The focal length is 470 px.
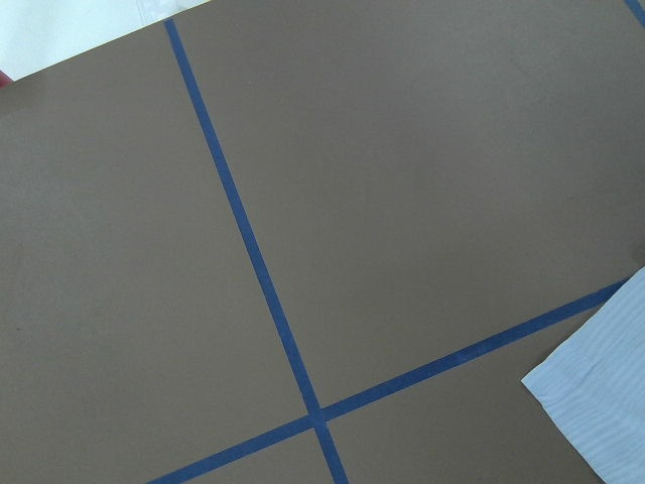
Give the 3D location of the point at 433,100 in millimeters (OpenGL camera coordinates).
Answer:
(98, 127, -413)

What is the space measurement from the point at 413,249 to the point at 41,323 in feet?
1.037

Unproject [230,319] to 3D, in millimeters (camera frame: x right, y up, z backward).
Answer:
(-75, -60, -380)

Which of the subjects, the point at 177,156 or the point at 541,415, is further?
the point at 177,156

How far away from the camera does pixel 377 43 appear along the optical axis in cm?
43.2

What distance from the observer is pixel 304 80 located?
16.90 inches

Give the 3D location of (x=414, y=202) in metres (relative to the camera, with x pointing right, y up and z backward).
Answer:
(0.077, 0.036, -0.391)

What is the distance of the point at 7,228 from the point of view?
41.7 cm

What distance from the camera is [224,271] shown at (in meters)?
0.390

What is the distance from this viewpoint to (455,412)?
1.144 feet

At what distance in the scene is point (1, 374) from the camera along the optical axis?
0.384 metres

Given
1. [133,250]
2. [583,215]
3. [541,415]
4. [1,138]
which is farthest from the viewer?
[1,138]

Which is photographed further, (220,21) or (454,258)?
(220,21)

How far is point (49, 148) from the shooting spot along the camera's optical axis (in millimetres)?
434

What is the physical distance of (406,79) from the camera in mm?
421

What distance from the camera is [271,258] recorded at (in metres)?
0.390

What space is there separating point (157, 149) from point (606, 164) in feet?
1.265

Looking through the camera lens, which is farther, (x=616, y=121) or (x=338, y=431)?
(x=616, y=121)

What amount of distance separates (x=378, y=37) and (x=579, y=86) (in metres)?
0.182

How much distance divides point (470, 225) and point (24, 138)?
16.26 inches

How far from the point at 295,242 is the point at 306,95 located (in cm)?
13.8

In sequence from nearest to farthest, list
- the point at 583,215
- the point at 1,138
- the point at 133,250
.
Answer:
the point at 583,215 → the point at 133,250 → the point at 1,138

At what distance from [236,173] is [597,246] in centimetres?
30.2
